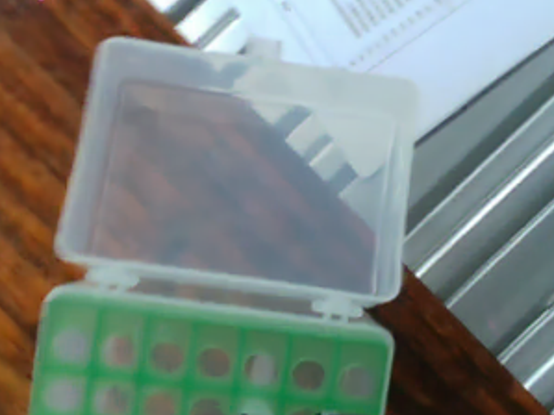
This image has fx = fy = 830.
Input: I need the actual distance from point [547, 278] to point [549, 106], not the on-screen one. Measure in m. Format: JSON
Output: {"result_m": 0.089}
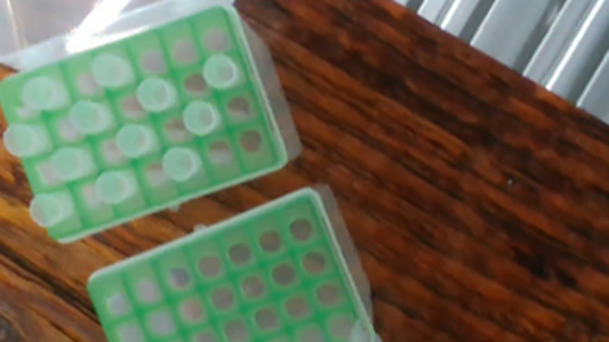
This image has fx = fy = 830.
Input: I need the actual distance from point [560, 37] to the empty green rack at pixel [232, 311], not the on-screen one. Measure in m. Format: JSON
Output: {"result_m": 0.277}
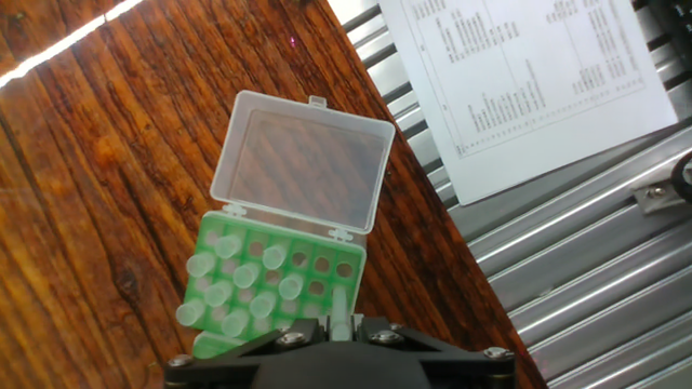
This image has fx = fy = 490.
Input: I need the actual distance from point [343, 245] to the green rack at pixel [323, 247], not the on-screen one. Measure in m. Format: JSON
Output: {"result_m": 0.014}
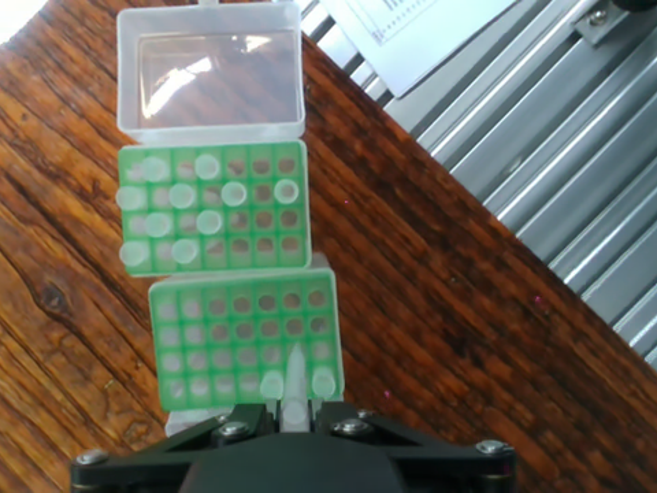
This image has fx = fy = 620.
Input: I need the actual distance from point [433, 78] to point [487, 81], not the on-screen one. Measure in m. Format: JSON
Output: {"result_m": 0.047}
